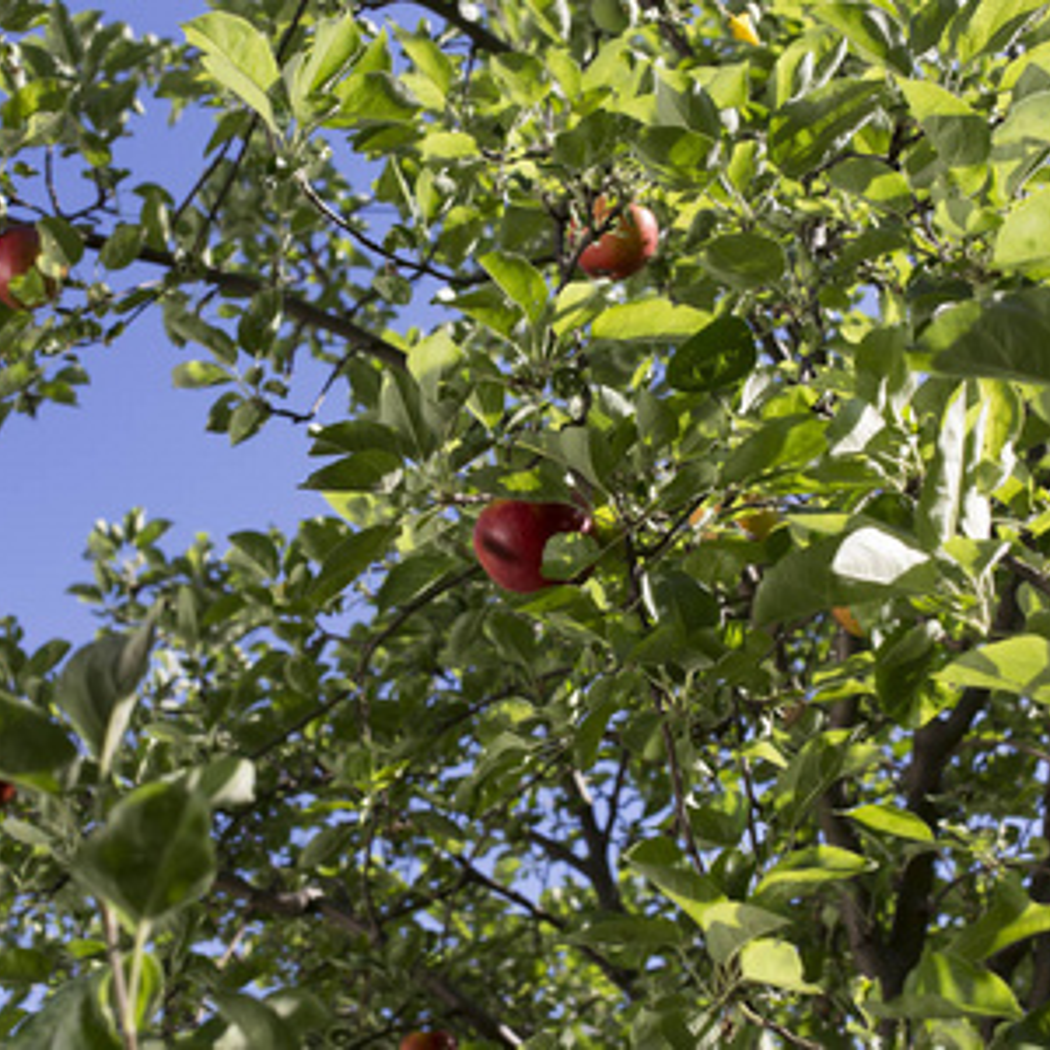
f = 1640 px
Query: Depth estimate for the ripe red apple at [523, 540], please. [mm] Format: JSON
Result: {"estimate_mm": 1024}
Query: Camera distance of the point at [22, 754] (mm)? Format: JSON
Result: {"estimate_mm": 579}
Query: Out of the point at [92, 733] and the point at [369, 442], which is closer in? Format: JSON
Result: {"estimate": "point at [92, 733]"}
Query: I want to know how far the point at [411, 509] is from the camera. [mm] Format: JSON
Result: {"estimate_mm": 970}
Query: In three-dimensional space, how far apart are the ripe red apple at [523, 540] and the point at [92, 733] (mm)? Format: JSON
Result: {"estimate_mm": 457}
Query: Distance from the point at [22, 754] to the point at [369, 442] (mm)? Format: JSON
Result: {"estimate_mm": 373}
